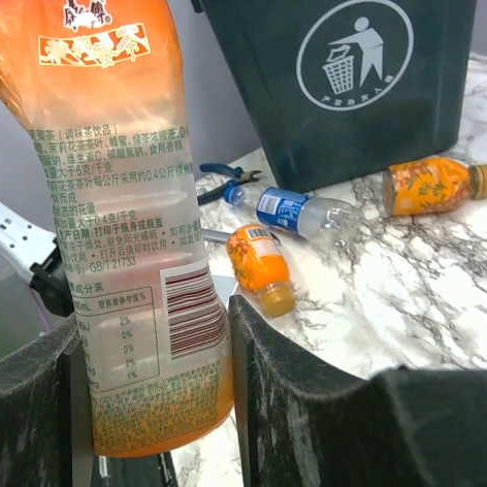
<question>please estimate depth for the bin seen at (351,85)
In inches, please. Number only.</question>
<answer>19.6</answer>
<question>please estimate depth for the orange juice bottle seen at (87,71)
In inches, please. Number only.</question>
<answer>3.8</answer>
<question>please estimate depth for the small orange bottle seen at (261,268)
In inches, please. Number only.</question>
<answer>19.4</answer>
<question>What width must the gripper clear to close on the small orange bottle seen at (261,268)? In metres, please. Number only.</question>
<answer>0.062</answer>
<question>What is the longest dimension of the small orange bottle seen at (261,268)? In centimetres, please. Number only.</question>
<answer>12.3</answer>
